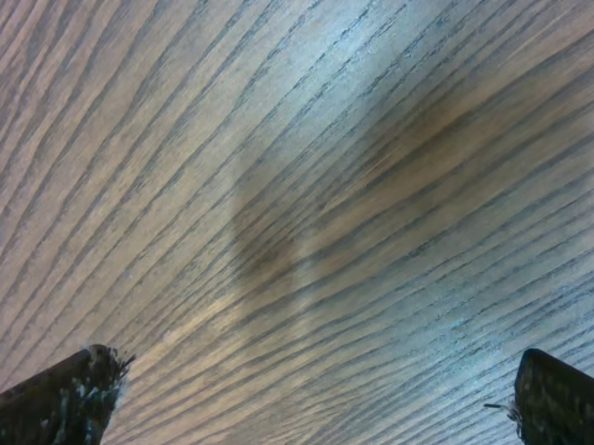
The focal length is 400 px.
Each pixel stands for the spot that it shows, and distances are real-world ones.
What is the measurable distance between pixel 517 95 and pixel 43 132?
0.17 meters

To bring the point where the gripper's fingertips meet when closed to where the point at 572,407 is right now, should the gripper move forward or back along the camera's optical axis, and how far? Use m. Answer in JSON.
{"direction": "back", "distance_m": 0.022}

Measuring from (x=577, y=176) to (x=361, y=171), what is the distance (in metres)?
0.07

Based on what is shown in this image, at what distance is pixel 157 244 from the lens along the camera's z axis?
0.17 m

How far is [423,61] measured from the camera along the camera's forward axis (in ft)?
0.39

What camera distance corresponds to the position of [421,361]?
15.1 centimetres

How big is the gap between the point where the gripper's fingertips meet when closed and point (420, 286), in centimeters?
6.2

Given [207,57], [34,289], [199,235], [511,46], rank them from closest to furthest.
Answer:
1. [511,46]
2. [207,57]
3. [199,235]
4. [34,289]

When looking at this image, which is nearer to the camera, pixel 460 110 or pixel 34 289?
pixel 460 110

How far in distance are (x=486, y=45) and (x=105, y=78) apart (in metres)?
0.13

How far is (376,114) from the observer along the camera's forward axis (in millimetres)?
128

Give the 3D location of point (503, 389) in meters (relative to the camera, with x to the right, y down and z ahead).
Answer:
(0.078, 0.063, 0.146)

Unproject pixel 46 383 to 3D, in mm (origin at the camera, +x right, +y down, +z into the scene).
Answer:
(-44, 29, 74)

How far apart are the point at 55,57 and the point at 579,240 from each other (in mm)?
195

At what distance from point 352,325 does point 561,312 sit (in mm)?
74

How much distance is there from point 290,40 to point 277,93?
0.056ft

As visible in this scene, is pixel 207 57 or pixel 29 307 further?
pixel 29 307

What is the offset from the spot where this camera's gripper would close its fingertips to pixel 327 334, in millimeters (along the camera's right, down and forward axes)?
(6, 10, 64)

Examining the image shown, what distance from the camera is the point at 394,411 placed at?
0.16 metres

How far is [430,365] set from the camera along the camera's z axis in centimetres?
15.1

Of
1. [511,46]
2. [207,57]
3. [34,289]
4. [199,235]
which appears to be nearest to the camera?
[511,46]

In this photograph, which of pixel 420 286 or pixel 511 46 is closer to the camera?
pixel 511 46

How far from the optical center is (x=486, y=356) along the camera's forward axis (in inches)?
5.64

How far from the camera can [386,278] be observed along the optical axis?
0.475 feet

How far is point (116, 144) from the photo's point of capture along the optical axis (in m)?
0.16

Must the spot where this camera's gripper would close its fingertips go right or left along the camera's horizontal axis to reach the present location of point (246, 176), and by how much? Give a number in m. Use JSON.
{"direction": "left", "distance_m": 0.024}

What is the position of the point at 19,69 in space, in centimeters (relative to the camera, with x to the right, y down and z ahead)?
(-10.6, -5.9, 16.0)
